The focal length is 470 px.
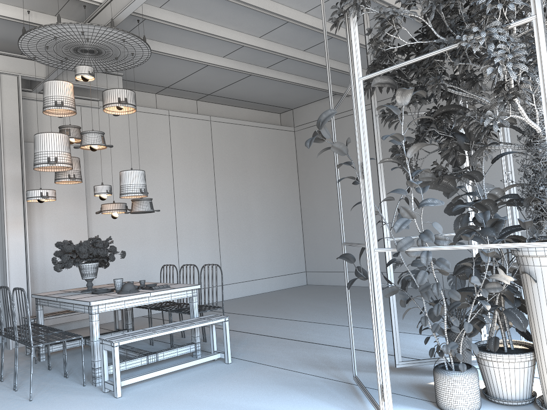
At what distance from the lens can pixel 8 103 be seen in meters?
6.78

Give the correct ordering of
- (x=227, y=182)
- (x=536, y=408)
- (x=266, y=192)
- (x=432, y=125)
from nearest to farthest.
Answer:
(x=536, y=408) → (x=432, y=125) → (x=227, y=182) → (x=266, y=192)

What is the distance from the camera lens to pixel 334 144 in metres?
3.28

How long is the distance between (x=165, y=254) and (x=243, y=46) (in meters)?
4.11

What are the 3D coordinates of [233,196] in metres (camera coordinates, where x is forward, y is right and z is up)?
(10.20, -0.86, 0.19)

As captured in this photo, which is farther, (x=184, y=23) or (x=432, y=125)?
(x=184, y=23)

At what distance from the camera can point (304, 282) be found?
37.4ft

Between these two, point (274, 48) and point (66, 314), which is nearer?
point (66, 314)

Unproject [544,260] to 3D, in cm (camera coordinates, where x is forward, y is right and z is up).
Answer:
(295, 169, -34)

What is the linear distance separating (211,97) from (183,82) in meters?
1.18

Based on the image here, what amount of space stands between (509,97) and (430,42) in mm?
649

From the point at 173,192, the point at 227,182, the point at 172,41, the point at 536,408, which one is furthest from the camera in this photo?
the point at 227,182

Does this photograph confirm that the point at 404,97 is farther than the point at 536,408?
No

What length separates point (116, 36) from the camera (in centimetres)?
539

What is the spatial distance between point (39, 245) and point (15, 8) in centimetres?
341

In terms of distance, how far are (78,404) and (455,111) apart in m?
3.89

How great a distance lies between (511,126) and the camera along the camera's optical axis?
3.40 meters

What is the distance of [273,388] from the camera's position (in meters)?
3.97

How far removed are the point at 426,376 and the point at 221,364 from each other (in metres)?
2.03

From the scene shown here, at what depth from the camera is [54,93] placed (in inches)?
200

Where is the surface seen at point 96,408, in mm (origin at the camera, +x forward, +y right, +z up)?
(3824, -1425, -1641)

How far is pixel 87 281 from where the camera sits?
216 inches

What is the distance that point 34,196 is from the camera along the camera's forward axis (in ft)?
18.1
